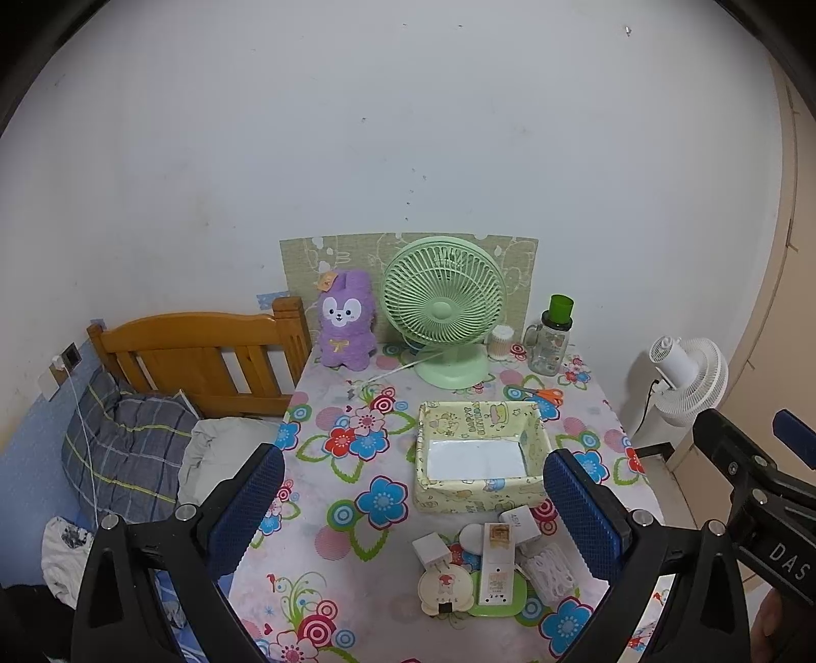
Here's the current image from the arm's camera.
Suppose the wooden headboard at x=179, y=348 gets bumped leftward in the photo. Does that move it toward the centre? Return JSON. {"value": "no"}
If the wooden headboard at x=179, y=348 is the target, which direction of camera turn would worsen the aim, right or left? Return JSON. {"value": "right"}
